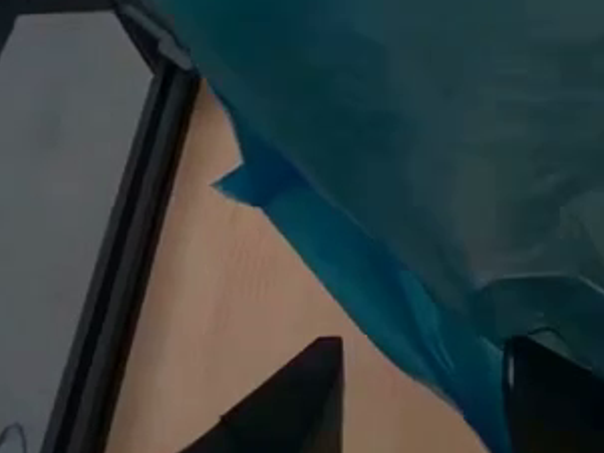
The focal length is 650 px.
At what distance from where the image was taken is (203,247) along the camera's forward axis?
0.35m

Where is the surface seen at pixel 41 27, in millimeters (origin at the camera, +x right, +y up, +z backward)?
(-615, 474, -1635)

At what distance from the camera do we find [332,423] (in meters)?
0.09

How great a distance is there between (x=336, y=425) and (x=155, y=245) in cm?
28.3

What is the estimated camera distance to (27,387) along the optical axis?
1199 millimetres

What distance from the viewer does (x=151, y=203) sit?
1.207ft

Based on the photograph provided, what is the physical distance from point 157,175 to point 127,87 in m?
1.19

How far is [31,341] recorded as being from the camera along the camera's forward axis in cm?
124.1

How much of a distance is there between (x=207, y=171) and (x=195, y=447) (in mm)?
314

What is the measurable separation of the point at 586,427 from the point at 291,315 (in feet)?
0.83

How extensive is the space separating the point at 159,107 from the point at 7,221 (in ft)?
3.65

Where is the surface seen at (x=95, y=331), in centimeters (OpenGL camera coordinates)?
(-10.3, -5.4, -33.9)

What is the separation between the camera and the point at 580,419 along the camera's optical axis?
0.07m

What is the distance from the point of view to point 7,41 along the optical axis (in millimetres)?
1635

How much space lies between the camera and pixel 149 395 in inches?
12.55

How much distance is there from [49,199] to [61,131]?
0.17 m

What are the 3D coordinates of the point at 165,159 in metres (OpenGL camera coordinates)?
(-0.076, 0.038, -0.379)

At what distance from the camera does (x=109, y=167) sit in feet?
4.57
